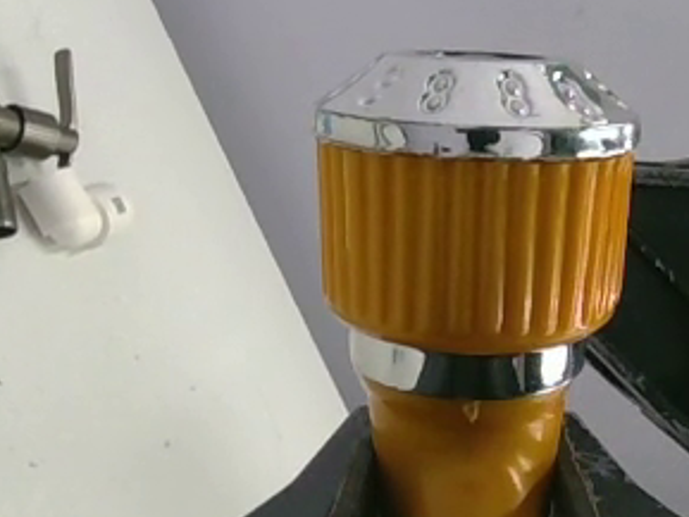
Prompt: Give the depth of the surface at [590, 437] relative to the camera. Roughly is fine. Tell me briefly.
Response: It's about 0.13 m away.

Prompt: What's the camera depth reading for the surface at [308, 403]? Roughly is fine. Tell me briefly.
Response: The surface at [308, 403] sits about 0.82 m away.

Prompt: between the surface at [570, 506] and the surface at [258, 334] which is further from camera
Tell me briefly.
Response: The surface at [258, 334] is deeper.

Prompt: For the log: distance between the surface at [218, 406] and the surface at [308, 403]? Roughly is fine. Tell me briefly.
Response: ~0.15 m

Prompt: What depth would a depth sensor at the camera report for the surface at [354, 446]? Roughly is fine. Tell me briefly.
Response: The camera is 0.13 m from the surface at [354, 446].

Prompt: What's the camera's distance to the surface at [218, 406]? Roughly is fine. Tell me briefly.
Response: It's about 0.69 m away.

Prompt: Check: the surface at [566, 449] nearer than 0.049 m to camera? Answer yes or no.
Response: No

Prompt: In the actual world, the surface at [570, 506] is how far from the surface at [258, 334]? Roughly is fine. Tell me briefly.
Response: Roughly 0.69 m.

